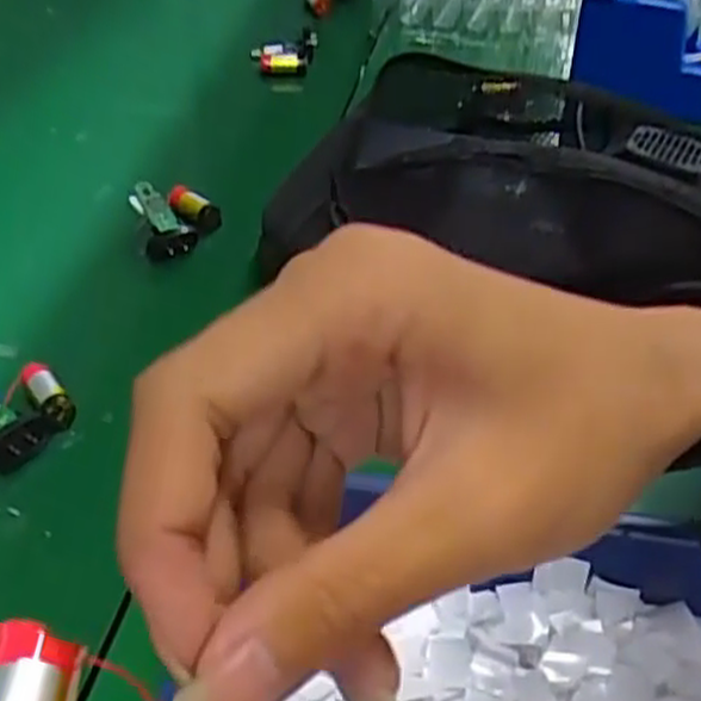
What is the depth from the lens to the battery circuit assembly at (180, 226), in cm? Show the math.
Opposite edges: (132, 209), (220, 210)
Actual size parallel to the image plane ~ 5.5 cm
Apparent size = sqrt((220 - 132)**2 + (210 - 209)**2) = 88 px
Focal length ~ 880 px
Depth = focal length * actual size / apparent size = 880 * 5.5 / 88 = 55.0 cm
